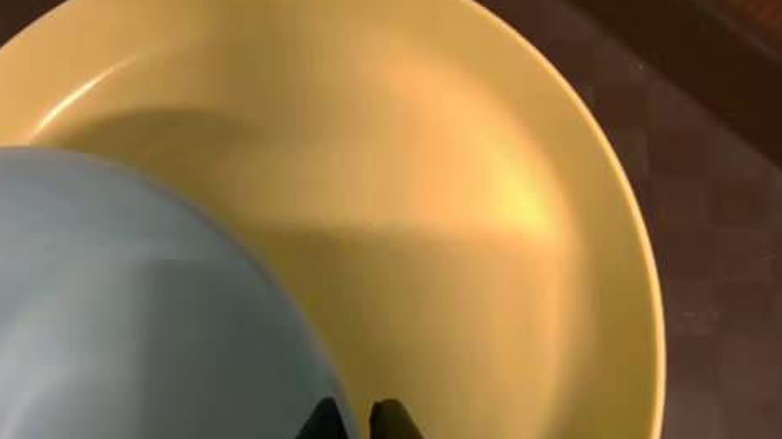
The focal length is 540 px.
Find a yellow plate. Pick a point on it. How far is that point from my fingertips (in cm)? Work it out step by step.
Where the fingertips would meet: at (348, 431), depth ≈ 9.5 cm
Yellow plate: at (285, 73), depth ≈ 14.8 cm
Ahead = object depth − fingertip depth = 14.8 − 9.5 = 5.3 cm
Right of the fingertips ≈ -1.8 cm
Down from the fingertips ≈ -7.9 cm
Distance = √(ahead² + right² + down²) = √(5.3² + (-1.8)² + (-7.9)²) = 9.7 cm
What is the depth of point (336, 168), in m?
0.144
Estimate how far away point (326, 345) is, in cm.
13.5
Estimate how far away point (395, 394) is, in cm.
13.0
